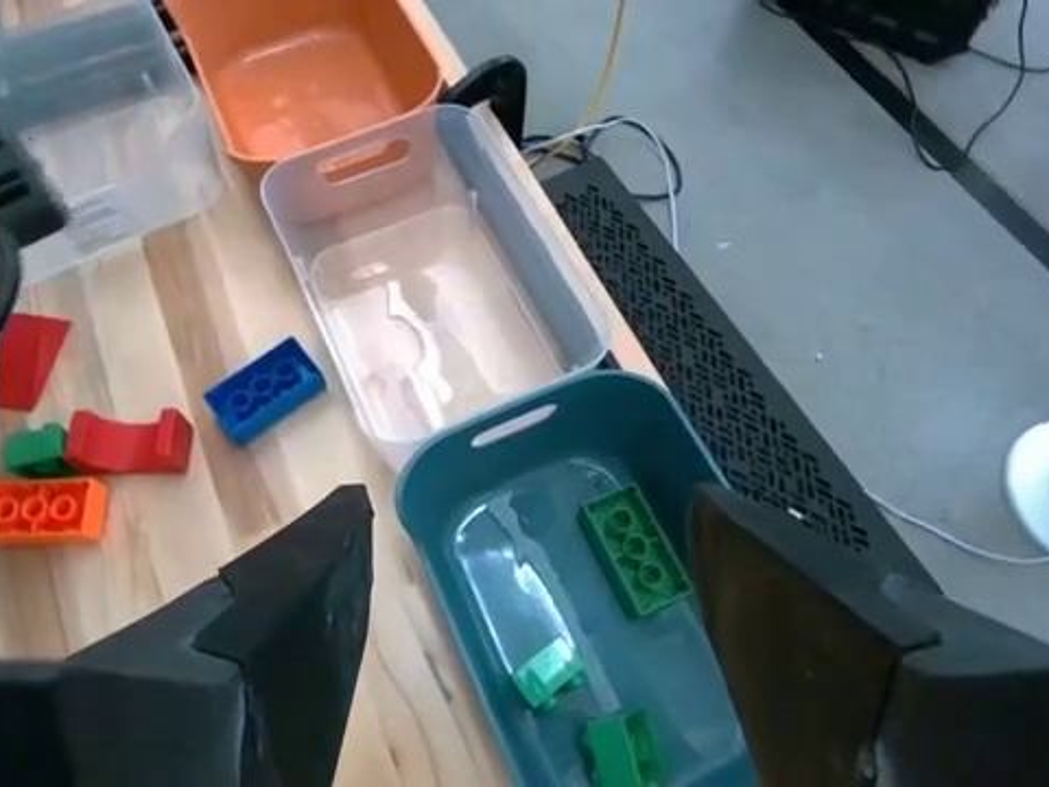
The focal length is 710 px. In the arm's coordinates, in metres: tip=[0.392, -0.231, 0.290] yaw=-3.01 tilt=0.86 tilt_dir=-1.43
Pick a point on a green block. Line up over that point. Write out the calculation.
Green block: at (626, 536)
Going straight down, the gripper lands at: (483, 693)
Offset right in the image ≈ 0.078 m
Offset up in the image ≈ 0.081 m
Image right, in the arm's axes = (cos(yaw), sin(yaw)) = (cos(-3.01), sin(-3.01)) = (-0.991, -0.131)
Image up, in the arm's axes = (-sin(yaw), cos(yaw)) = (0.131, -0.991)
Move = offset right * image right + offset up * image up = 0.078 * (-0.991, -0.131) + 0.081 * (0.131, -0.991) = (-0.067, -0.090) m
Goal = tip + move = (0.392, -0.231) + (-0.067, -0.090) = (0.325, -0.321) m
Length of the move = sqrt((-0.067)^2 + (-0.090)^2) = 0.112 m
Lined up before the move (within 0.02 m)? 0.112 >= 0.02, so no
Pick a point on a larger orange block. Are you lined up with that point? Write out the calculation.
Larger orange block: at (27, 512)
Going straight down, the gripper lands at: (483, 693)
Offset right in the image ≈ -0.251 m
Offset up in the image ≈ 0.093 m
Image right, in the arm's axes = (cos(yaw), sin(yaw)) = (cos(-3.01), sin(-3.01)) = (-0.991, -0.131)
Image up, in the arm's axes = (-sin(yaw), cos(yaw)) = (0.131, -0.991)
Move = offset right * image right + offset up * image up = -0.251 * (-0.991, -0.131) + 0.093 * (0.131, -0.991) = (0.261, -0.059) m
Goal = tip + move = (0.392, -0.231) + (0.261, -0.059) = (0.653, -0.290) m
Length of the move = sqrt(0.261^2 + (-0.059)^2) = 0.268 m
Lined up (within 0.02 m)? 0.268 >= 0.02, so no
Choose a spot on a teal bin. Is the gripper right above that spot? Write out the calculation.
Teal bin: at (586, 440)
Going straight down, the gripper lands at: (483, 693)
Offset right in the image ≈ 0.060 m
Offset up in the image ≈ 0.135 m
Image right, in the arm's axes = (cos(yaw), sin(yaw)) = (cos(-3.01), sin(-3.01)) = (-0.991, -0.131)
Image up, in the arm's axes = (-sin(yaw), cos(yaw)) = (0.131, -0.991)
Move = offset right * image right + offset up * image up = 0.060 * (-0.991, -0.131) + 0.135 * (0.131, -0.991) = (-0.042, -0.142) m
Goal = tip + move = (0.392, -0.231) + (-0.042, -0.142) = (0.350, -0.373) m
Length of the move = sqrt((-0.042)^2 + (-0.142)^2) = 0.148 m
Lined up (within 0.02 m)? 0.148 >= 0.02, so no
